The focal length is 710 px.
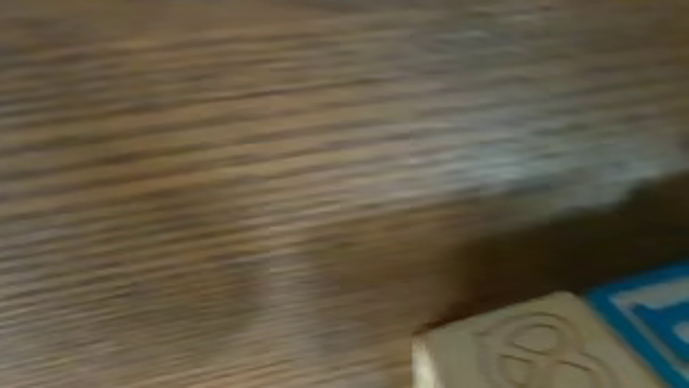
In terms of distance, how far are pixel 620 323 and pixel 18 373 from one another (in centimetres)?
9.0

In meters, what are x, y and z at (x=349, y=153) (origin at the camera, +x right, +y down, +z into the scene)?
(0.001, -0.005, 0.099)

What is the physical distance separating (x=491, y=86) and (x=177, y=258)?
0.050 m

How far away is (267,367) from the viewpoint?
11.1cm

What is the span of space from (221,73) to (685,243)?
0.086m

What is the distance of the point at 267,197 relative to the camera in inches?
3.89

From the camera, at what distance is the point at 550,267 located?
0.383 feet

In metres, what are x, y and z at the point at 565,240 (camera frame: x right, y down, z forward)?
(0.037, 0.008, 0.115)

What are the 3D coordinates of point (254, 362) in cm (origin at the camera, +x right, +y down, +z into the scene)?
(-1.4, 2.6, 11.0)

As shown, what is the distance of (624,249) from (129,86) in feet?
0.275

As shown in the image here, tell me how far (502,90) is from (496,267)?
0.030m

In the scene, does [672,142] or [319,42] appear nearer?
[319,42]

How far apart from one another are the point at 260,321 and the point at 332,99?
0.036 meters

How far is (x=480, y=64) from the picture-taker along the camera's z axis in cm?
9.8

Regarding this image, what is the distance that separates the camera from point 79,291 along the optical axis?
9.8 centimetres

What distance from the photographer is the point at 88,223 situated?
3.71 inches

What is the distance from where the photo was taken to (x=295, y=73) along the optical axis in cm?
9.2

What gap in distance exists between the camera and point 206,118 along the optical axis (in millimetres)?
92

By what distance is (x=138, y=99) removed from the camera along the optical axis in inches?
3.51
